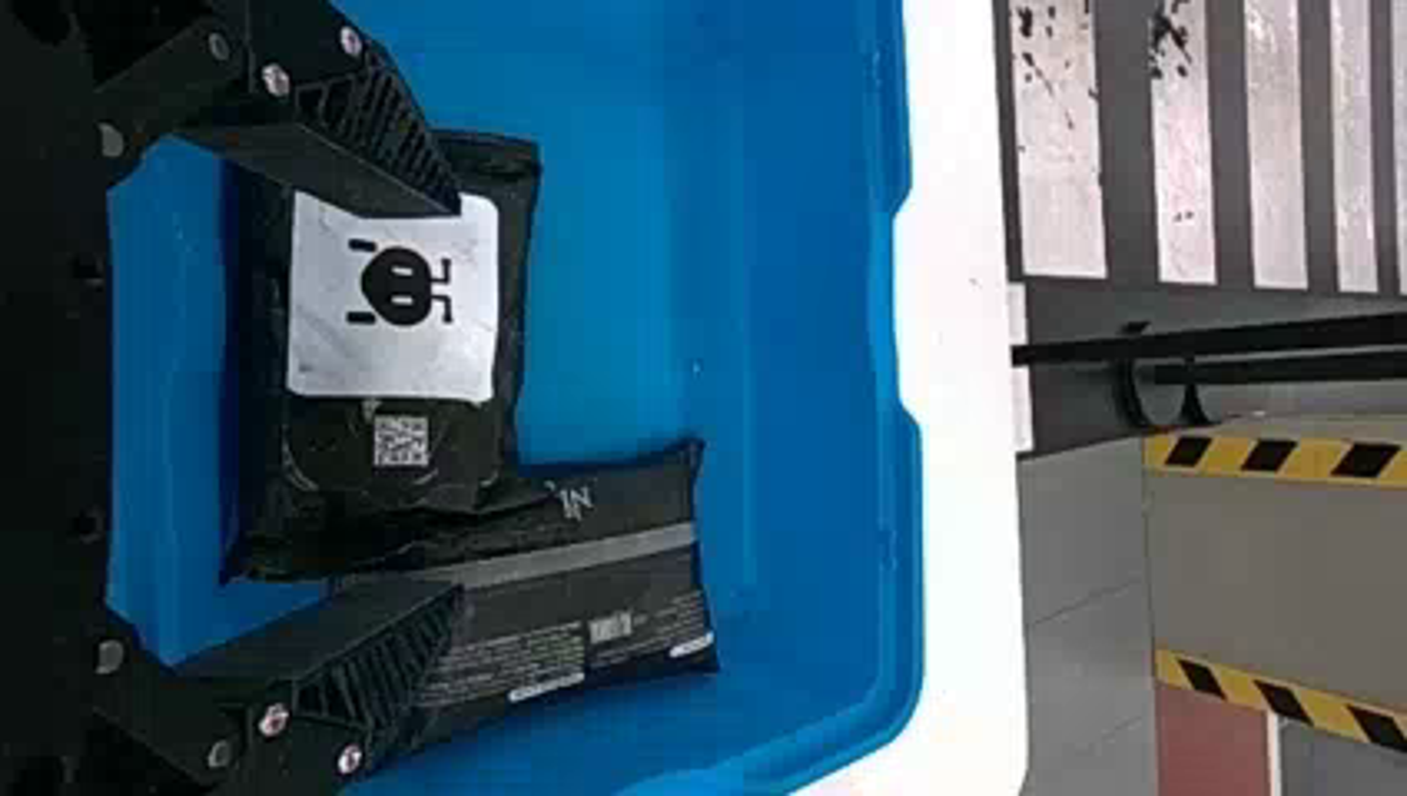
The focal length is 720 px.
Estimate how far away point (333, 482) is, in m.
0.197
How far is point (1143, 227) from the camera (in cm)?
207.2
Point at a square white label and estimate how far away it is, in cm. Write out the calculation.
Pixel: (393, 290)
Opposite edges: (290, 292), (495, 300)
Size in the image = √((495 - 290)² + (300 - 292)²) = 205 px
True size ≈ 5.6 cm
Distance = focal length · true size / size in the image = 720 · 5.6 / 205 = 19.7 cm
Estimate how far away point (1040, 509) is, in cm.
173.8
